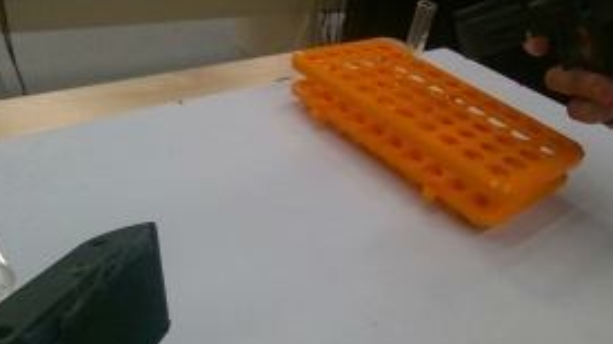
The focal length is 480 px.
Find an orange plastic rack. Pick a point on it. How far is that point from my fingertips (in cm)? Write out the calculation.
Where the fingertips would meet: at (393, 239), depth ~ 11.2 cm
Orange plastic rack: at (487, 158), depth ~ 34.5 cm
Forward = object depth - fingertip depth = 34.5 - 11.2 = 23.3 cm
Right of the fingertips ~ 8.8 cm
Down from the fingertips ~ -5.4 cm
Straight-line distance = sqrt(forward**2 + right**2 + down**2) = sqrt(23.3**2 + 8.8**2 + (-5.4)**2) = 25.5 cm
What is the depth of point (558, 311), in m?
0.308
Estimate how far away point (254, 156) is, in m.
0.387
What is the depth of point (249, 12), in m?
1.677
